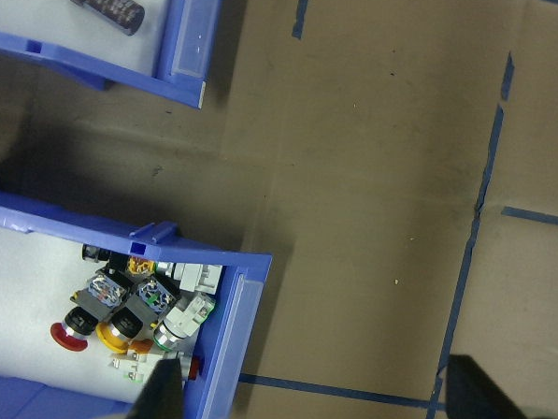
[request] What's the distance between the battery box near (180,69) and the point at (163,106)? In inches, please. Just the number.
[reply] 3.1
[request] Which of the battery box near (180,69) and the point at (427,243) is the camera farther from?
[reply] point at (427,243)
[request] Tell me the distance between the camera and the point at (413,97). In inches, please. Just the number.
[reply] 18.4
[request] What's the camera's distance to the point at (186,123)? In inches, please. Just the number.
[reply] 17.8
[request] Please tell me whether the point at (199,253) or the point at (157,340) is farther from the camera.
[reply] point at (157,340)
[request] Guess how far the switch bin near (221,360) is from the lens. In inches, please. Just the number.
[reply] 15.6
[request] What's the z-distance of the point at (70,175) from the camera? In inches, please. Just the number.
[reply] 17.6
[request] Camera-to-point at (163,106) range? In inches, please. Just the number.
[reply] 17.6
